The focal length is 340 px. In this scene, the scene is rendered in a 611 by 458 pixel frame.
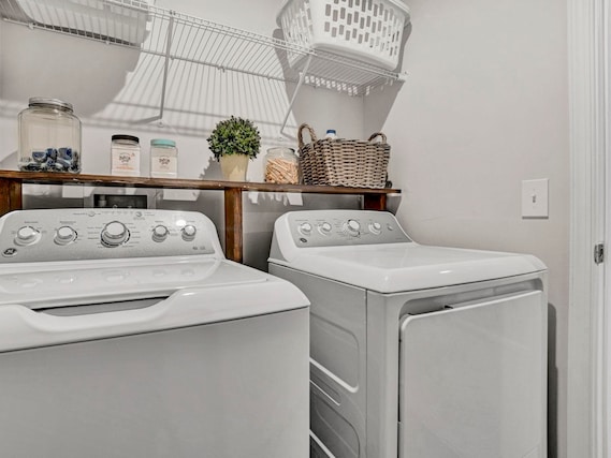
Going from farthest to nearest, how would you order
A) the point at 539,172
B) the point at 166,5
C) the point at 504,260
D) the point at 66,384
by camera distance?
the point at 166,5, the point at 539,172, the point at 504,260, the point at 66,384

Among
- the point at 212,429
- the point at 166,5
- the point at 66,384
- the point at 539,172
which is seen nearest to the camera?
the point at 66,384

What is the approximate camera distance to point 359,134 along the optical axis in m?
1.96

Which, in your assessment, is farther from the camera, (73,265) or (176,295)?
(73,265)

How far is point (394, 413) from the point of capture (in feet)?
2.59

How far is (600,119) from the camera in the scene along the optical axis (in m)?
1.06

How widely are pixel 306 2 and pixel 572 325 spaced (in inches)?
58.8

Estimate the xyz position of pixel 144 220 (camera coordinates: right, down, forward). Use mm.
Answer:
(-507, -27, 1058)

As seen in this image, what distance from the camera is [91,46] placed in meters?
1.29

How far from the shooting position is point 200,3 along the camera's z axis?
1.47 metres

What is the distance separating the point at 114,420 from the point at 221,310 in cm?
23

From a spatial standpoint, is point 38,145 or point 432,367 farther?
point 38,145

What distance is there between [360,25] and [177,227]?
1123mm

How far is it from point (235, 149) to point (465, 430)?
1.15 m

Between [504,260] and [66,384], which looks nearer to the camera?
[66,384]

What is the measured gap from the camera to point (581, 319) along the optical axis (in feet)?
3.57

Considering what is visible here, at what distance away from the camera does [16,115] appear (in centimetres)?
117

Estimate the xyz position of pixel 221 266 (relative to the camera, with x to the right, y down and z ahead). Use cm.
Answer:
(-23, 10, 92)

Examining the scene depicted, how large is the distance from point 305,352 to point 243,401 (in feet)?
0.48

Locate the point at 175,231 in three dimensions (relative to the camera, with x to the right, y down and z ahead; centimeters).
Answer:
(-42, 1, 108)

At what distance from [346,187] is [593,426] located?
3.67 feet

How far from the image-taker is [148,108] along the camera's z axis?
1404 mm

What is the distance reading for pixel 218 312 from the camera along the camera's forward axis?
0.60 m
